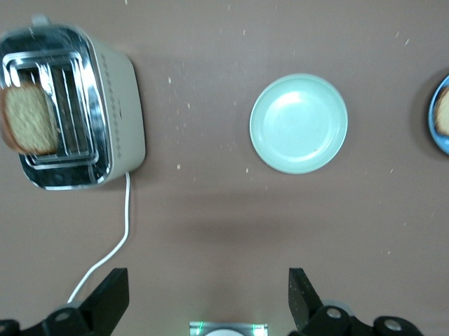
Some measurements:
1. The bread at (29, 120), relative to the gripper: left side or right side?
The bread at (29, 120) lies to the gripper's left.
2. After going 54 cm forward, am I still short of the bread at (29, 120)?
No.
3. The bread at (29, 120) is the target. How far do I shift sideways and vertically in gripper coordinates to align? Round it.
The alignment correction needed for the bread at (29, 120) in gripper coordinates is 28 cm to the left and 12 cm up.
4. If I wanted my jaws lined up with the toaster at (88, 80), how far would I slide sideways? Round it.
Lining my fingers up with the toaster at (88, 80) takes a sideways move of 20 cm to the left.
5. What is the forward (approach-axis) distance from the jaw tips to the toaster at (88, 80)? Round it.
The axial distance from the jaws to the toaster at (88, 80) is 25 cm.
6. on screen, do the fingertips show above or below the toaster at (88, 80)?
In the frame, the fingertips are below the toaster at (88, 80).
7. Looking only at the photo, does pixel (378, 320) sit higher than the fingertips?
No.
